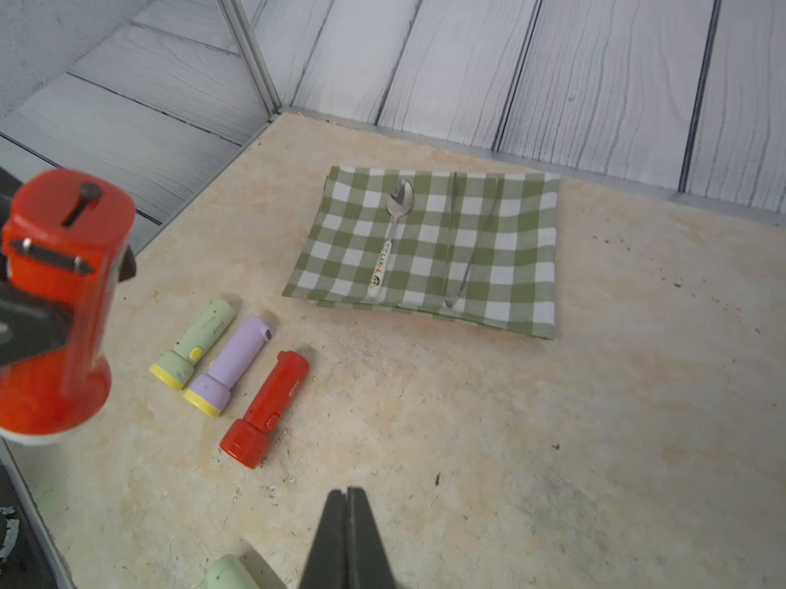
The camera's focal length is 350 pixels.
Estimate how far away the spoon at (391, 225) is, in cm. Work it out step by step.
Real span ≈ 15.1 cm
Edge pixels: (368, 287), (408, 181)
Span in the image = √((408 - 368)² + (287 - 181)²) = 113 px
Depth = focal length · real span / span in the image = 350 · 15.1 / 113 = 46.8 cm
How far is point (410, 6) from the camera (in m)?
0.467
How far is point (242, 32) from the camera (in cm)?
64.7
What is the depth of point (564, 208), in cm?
43.2
